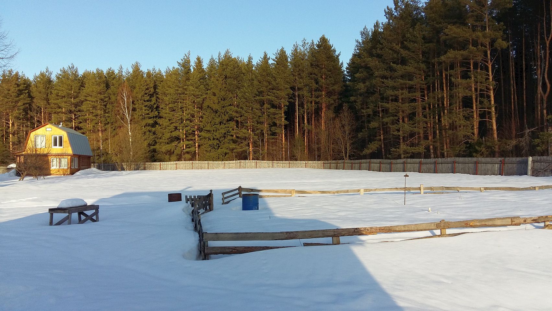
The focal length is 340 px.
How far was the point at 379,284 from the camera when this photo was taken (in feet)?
19.7

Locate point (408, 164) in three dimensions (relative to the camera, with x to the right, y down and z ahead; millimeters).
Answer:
(14758, 1028, 37938)

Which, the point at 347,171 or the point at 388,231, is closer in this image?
the point at 388,231

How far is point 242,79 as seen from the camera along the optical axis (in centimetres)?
5894

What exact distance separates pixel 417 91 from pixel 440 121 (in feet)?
14.9

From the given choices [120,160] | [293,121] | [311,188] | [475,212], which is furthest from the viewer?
[293,121]

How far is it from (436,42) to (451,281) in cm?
4024

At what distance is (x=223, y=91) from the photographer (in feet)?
192

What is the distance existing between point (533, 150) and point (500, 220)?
2924 cm

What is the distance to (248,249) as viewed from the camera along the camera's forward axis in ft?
26.9

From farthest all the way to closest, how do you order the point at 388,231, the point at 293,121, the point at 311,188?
the point at 293,121 > the point at 311,188 > the point at 388,231

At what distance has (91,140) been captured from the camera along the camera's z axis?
199 feet

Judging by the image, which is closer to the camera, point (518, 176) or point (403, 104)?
point (518, 176)

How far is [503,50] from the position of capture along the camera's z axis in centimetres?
4331

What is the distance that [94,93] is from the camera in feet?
201

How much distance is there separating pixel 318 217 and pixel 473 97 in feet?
89.3

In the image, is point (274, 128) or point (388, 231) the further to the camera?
point (274, 128)

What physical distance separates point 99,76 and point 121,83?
5.32m

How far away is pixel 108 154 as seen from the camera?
6016cm

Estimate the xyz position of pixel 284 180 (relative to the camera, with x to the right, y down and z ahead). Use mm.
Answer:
(893, 2531, 34781)

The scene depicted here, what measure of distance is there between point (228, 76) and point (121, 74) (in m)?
27.3

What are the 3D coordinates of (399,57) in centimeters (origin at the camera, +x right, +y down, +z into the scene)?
(1534, -1213, 4244)

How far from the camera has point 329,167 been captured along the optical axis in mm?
47469
